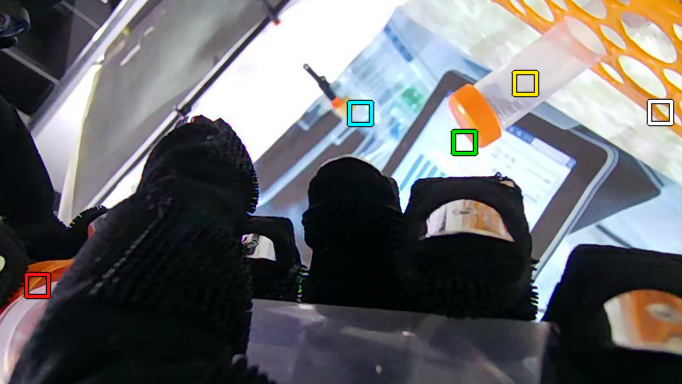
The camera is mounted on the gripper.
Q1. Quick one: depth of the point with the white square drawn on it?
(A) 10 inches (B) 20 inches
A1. A

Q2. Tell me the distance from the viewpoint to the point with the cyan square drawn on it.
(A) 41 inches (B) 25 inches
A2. A

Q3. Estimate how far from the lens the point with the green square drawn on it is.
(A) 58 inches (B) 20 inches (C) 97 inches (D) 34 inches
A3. D

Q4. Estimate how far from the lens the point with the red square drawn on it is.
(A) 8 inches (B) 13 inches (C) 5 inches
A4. C

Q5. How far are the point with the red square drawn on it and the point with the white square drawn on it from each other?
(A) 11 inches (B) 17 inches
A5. A

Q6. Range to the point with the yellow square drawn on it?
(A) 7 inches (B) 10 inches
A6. B

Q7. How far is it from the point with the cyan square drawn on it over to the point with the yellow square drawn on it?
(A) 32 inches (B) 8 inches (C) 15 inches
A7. A

